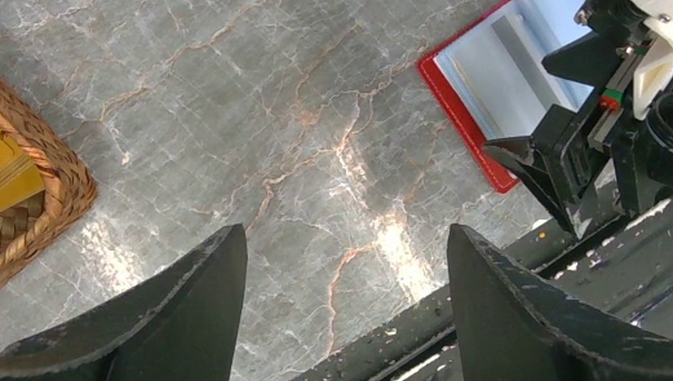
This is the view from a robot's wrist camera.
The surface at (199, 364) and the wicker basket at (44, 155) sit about 171 mm from each other.
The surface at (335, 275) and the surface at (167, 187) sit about 112 mm from each other.
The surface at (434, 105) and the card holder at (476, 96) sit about 27 mm from each other.
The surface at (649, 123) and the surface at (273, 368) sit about 241 mm from each other.
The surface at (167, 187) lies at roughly 321 mm from the camera.
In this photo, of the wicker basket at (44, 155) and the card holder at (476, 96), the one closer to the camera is the wicker basket.
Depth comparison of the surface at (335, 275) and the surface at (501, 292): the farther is the surface at (335, 275).
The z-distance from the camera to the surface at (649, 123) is 225 mm.
